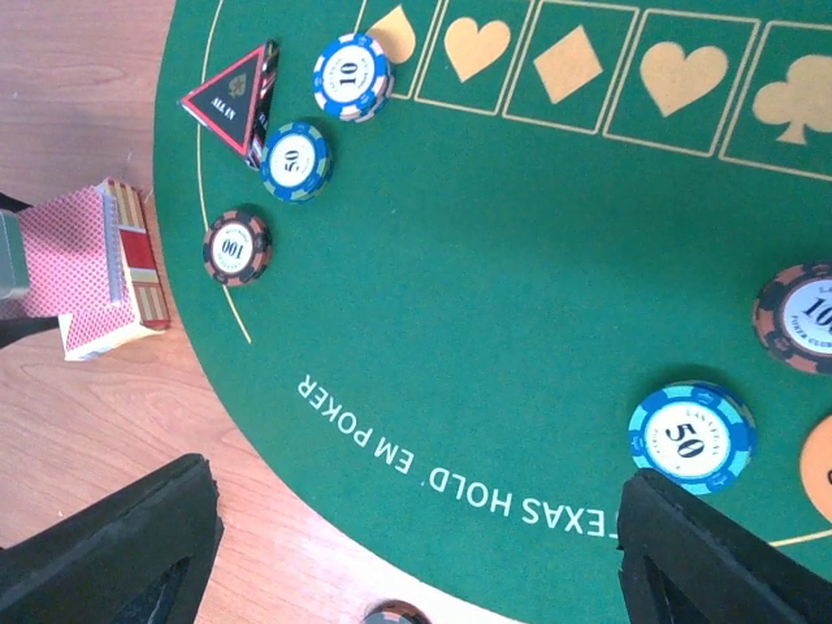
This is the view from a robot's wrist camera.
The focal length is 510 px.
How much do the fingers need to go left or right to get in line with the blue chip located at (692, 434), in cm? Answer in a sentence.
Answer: Measured sideways from the fingers, the position of the blue chip located at (692, 434) is 9.9 centimeters to the right.
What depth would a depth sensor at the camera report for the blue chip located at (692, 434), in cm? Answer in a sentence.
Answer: Looking through the camera, the blue chip located at (692, 434) is about 18.5 centimeters away.
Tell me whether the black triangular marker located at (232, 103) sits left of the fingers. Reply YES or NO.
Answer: YES.
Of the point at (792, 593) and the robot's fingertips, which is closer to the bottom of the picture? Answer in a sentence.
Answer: The point at (792, 593) is nearer the bottom of the picture than the robot's fingertips.
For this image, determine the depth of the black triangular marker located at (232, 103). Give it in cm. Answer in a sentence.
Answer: The black triangular marker located at (232, 103) has a depth from the camera of 27.4 centimeters.
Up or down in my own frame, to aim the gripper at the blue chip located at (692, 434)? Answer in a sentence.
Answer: To aim directly at the blue chip located at (692, 434), the end effector must shift, in its own frame, down.
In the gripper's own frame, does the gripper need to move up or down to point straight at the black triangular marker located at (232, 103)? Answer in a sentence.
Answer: In gripper coordinates, the vertical direction toward the black triangular marker located at (232, 103) is up.
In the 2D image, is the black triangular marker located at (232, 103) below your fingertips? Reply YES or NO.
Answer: NO.
